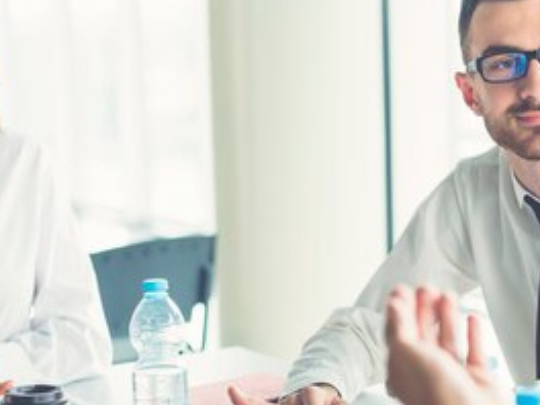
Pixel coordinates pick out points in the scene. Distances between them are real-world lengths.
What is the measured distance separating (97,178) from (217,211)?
12.7ft

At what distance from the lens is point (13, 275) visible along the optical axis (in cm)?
300

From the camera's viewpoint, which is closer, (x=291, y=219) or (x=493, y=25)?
(x=493, y=25)

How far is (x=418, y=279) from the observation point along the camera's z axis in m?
2.79

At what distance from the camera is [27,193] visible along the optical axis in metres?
3.08

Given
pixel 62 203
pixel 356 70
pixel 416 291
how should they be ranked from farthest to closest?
pixel 356 70 → pixel 62 203 → pixel 416 291

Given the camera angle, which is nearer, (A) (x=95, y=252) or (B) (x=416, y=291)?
(B) (x=416, y=291)

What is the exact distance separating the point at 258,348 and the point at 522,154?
2.40m

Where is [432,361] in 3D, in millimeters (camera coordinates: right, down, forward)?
(148, 145, 1247)

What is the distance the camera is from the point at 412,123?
4687mm

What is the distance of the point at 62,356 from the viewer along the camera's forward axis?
113 inches

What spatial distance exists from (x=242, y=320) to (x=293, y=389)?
2409 millimetres

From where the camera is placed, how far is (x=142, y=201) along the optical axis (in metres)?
8.11

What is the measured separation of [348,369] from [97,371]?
0.61 m

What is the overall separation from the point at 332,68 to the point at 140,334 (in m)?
2.01

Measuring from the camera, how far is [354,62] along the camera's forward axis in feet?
15.0

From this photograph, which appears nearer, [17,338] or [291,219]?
[17,338]

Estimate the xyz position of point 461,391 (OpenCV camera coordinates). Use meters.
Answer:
(0.17, 0.17, 1.23)

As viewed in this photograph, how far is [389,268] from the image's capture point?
9.30 ft

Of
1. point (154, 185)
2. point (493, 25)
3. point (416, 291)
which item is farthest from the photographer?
point (154, 185)

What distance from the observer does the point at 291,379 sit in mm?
2494

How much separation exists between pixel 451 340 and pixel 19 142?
1906 millimetres

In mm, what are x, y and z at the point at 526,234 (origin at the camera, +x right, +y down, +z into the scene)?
(503, 62, 2668)
